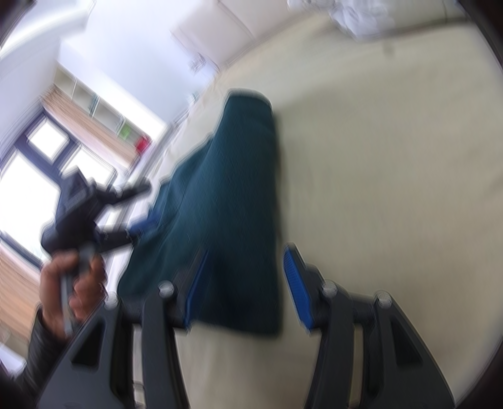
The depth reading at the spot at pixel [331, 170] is 0.163 metres.
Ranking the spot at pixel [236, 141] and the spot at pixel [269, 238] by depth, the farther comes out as the spot at pixel [236, 141].
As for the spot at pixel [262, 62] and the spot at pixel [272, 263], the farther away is the spot at pixel [262, 62].
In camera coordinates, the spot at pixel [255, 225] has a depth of 0.154 metres.
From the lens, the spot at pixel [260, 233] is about 0.152 metres away.
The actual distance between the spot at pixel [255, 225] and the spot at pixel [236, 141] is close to 0.096 metres.
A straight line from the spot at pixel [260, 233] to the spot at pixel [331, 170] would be 0.085 metres long.
